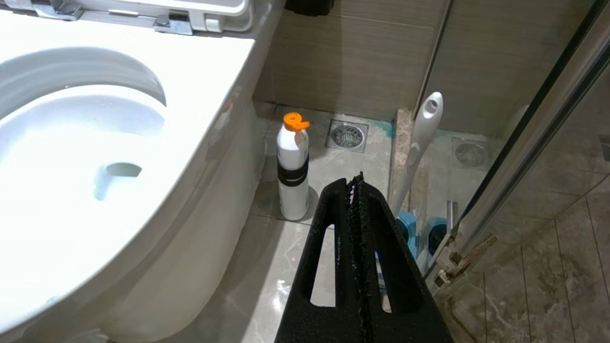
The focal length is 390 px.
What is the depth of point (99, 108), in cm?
56.3
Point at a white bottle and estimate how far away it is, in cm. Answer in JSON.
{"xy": [292, 168], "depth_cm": 67.8}
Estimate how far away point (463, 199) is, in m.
0.441
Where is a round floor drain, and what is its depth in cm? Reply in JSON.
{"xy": [349, 134], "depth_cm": 94.4}
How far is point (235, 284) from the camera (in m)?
0.737
